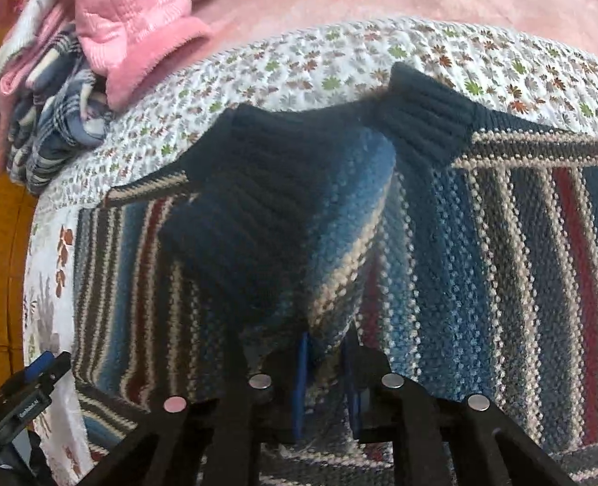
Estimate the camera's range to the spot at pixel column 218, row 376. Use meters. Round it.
Estimated at 0.13 m.

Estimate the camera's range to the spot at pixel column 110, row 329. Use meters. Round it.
Estimated at 0.19 m.

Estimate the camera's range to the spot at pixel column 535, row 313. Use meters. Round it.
Estimated at 0.09 m.

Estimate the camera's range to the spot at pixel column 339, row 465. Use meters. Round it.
Estimated at 0.11 m.

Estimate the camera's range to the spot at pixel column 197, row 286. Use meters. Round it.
Estimated at 0.15 m.

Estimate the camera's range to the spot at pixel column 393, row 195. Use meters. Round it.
Estimated at 0.12 m.

